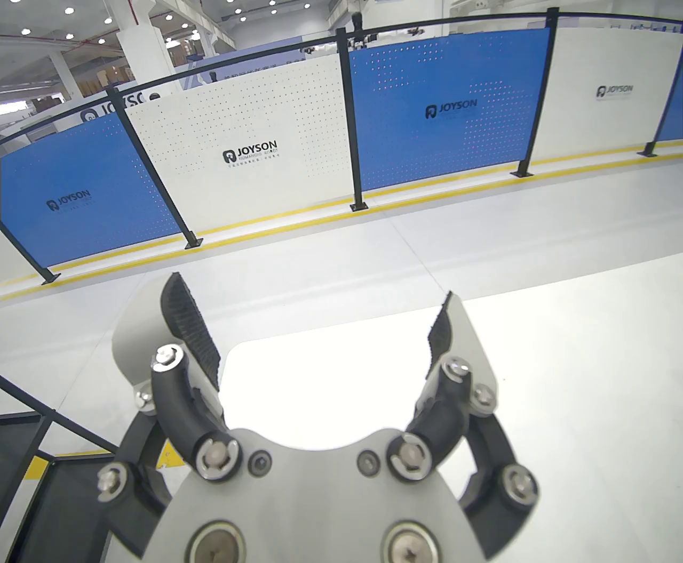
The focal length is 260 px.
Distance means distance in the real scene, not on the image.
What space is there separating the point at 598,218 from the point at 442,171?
1067mm

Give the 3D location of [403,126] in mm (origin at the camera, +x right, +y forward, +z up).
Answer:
(572, 1779, 1131)

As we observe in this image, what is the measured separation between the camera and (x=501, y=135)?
1883 mm

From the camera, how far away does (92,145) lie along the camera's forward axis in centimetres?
161.8

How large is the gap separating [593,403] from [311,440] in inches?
14.55

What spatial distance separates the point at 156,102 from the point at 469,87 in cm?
207.6

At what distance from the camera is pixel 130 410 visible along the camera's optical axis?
1133 mm

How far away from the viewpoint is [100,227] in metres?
1.983

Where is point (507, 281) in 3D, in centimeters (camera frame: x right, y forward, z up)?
(93.8, 126.7, 1.7)

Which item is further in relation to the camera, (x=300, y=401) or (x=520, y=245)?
(x=520, y=245)

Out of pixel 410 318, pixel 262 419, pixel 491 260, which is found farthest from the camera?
pixel 491 260

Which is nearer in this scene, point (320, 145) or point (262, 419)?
point (262, 419)

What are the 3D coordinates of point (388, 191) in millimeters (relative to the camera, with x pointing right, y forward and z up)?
(530, 2076, 766)

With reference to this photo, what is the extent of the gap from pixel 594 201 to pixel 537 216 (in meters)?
0.492

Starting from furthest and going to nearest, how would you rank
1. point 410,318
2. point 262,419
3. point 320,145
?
1. point 320,145
2. point 410,318
3. point 262,419

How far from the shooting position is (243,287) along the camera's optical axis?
163.5 centimetres

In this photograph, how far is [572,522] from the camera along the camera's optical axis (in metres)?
0.221

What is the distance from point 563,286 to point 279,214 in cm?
194.6

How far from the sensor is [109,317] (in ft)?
5.462

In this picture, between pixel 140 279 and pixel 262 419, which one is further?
pixel 140 279

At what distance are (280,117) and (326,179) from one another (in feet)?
1.727

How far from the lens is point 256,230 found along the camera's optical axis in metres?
2.067

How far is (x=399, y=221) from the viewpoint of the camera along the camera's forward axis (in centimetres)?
182.4
